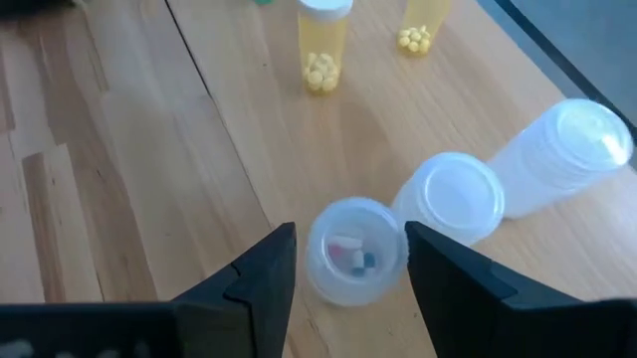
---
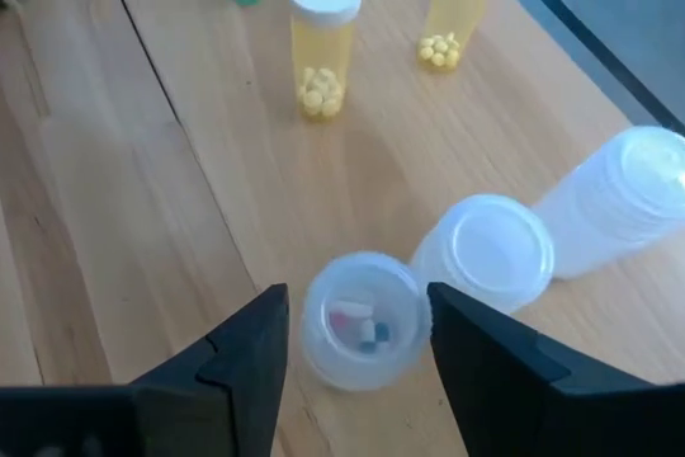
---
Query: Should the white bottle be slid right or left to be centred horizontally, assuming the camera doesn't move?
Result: left
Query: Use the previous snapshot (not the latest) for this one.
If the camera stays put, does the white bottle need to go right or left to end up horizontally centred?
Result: left
